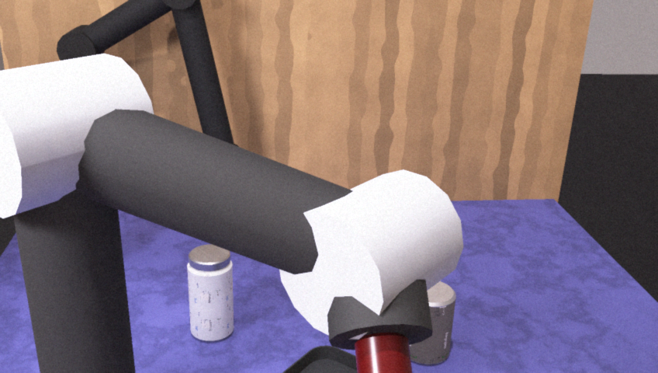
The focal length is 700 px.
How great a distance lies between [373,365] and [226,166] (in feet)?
0.58

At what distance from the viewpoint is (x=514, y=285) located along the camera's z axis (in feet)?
4.18

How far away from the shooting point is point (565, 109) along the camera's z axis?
156.1 cm

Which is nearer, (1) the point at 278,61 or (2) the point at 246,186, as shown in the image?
(2) the point at 246,186

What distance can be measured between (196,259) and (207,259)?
16 mm

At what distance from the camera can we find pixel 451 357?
1073 mm

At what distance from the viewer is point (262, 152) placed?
1.52 meters

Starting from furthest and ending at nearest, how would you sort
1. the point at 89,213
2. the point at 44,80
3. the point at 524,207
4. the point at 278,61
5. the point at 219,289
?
the point at 524,207 > the point at 278,61 > the point at 219,289 > the point at 89,213 > the point at 44,80

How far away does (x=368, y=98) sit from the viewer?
149.6cm

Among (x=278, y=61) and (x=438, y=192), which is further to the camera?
(x=278, y=61)

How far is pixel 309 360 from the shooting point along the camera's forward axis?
103.5cm

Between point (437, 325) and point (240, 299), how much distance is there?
361 millimetres

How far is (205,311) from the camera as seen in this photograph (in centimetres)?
106.0

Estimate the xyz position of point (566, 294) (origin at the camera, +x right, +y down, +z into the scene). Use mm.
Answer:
(427, 193, 1254)

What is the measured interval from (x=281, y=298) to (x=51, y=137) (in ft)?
2.55

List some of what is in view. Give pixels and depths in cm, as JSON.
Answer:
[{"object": "jar", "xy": [210, 293], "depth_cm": 104.7}]

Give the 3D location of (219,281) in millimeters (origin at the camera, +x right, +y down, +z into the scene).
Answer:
(-164, 143, 1046)

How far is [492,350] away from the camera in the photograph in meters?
1.09
